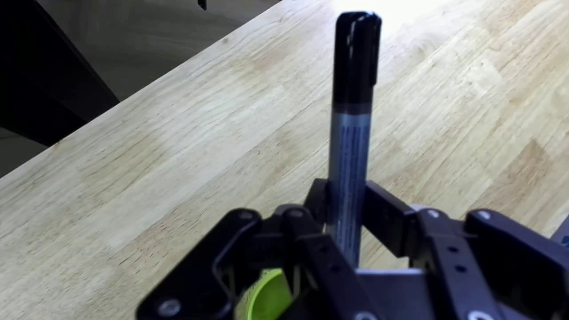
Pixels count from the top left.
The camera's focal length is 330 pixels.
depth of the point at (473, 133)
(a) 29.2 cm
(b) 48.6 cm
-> (b)
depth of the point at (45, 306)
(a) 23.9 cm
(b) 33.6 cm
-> (b)
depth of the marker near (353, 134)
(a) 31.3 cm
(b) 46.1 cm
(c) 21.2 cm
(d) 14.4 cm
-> (d)
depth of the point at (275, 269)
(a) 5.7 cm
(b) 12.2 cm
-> (b)
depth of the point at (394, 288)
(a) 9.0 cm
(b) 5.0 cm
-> (a)
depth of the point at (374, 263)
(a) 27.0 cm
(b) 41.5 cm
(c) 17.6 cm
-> (b)
